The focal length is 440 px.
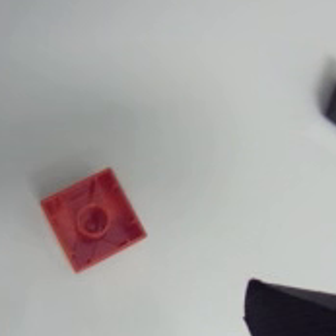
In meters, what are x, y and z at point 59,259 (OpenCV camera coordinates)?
(-0.047, 0.040, 0.184)

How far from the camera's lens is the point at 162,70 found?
0.22m

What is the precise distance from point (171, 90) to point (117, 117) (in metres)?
0.03

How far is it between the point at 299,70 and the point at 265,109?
0.120ft

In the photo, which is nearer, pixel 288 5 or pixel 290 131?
pixel 290 131

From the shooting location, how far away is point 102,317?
181 millimetres

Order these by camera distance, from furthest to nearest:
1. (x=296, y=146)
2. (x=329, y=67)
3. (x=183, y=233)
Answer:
(x=329, y=67) → (x=296, y=146) → (x=183, y=233)

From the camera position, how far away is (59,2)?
21.8cm

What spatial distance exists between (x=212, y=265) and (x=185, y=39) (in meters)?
0.12

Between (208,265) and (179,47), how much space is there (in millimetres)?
111

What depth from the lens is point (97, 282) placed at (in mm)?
185

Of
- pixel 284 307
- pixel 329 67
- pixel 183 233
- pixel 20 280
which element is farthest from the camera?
pixel 329 67

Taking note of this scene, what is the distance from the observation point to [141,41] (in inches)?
8.71

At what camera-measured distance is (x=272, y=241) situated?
0.682 feet

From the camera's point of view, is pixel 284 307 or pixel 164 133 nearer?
pixel 284 307

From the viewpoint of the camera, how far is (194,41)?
22.8 cm

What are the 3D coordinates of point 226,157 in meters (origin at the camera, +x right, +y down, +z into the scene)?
(0.028, -0.005, 0.214)

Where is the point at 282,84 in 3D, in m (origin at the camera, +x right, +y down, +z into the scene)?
(0.063, -0.045, 0.233)

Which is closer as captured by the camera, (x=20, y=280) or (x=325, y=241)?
(x=20, y=280)

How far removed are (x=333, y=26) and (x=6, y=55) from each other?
7.63 inches

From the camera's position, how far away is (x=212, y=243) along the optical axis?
20.1 centimetres

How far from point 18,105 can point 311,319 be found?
164 millimetres

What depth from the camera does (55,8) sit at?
0.22 meters
